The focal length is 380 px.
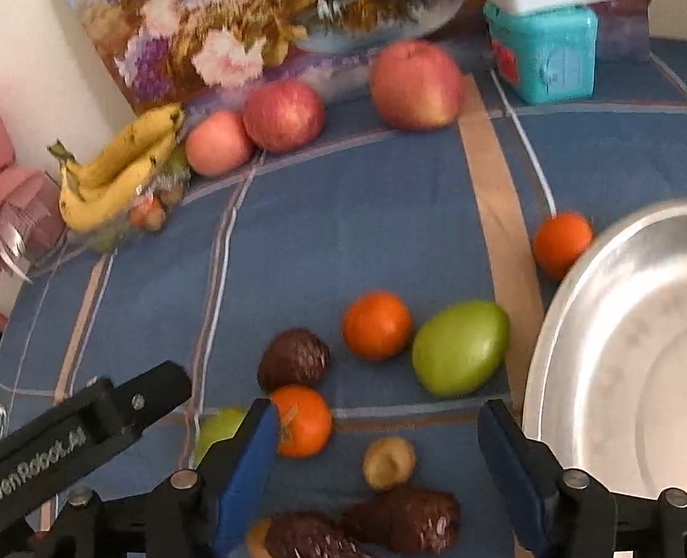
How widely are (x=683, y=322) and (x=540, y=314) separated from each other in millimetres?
85

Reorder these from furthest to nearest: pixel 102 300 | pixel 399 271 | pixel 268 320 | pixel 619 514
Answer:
1. pixel 102 300
2. pixel 268 320
3. pixel 399 271
4. pixel 619 514

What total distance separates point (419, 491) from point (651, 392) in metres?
0.122

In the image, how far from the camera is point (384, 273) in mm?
222

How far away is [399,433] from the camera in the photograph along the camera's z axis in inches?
6.74

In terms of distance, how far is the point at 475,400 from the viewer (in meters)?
0.165

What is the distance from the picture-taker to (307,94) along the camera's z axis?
1.022 feet

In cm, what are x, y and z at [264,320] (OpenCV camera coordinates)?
(-5.2, 2.7, 24.2)

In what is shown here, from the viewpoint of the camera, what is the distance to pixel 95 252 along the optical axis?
0.429m

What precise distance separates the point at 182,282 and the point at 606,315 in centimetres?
30.6

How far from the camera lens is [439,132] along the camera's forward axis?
27.4 centimetres

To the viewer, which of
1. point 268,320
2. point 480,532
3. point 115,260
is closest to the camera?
point 480,532

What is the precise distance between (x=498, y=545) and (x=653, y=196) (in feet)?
0.714

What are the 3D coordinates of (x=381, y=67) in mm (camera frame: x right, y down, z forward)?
(26, -165, 257)

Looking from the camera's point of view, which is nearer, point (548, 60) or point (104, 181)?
point (548, 60)

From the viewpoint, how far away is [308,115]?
0.313 meters

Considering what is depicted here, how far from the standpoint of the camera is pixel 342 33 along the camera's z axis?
30.8 cm

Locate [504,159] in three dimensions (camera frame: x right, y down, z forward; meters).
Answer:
(0.108, -0.084, 0.231)

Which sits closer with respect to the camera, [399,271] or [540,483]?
[540,483]

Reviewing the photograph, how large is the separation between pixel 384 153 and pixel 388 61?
0.249 ft

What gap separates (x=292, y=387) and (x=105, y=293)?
300mm

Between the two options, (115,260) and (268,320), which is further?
(115,260)

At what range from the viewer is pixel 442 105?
0.256 meters
